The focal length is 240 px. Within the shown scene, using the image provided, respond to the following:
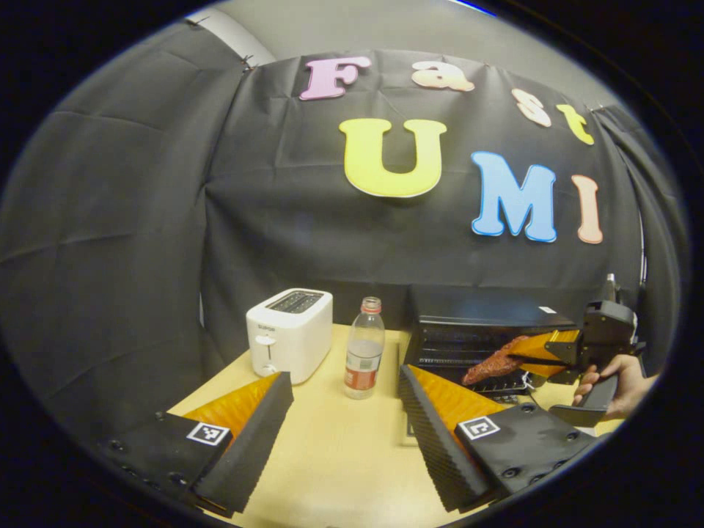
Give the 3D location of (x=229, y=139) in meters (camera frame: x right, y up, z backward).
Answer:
(-0.458, 0.548, -0.686)

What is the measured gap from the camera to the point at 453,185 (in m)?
0.68

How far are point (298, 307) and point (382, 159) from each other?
585mm

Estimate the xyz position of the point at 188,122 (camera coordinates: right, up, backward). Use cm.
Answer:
(-54.2, 56.0, -50.1)

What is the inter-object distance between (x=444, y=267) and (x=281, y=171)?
652 mm

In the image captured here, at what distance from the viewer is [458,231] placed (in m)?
0.70

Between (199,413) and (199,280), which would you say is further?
(199,280)

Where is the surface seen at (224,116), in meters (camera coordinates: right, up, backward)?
(-0.491, 0.672, -0.647)

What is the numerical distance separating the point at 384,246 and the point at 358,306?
0.786ft

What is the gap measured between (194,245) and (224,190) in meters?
0.25

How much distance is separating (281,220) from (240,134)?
0.45 m

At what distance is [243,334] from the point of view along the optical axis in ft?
2.67

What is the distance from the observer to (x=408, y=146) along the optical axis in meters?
0.68

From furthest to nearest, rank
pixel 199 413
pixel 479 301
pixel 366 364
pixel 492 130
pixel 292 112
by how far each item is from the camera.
1. pixel 292 112
2. pixel 492 130
3. pixel 479 301
4. pixel 366 364
5. pixel 199 413

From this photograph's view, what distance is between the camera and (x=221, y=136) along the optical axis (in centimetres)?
67.3

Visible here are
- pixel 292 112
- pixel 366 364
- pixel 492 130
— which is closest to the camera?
pixel 366 364

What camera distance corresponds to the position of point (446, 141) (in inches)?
25.87

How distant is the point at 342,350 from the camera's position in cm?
60.6

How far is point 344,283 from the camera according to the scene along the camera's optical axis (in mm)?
757

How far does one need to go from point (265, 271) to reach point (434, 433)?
791 mm

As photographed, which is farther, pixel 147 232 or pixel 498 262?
pixel 498 262

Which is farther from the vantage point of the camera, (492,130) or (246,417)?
(492,130)

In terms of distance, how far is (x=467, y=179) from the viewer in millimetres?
667
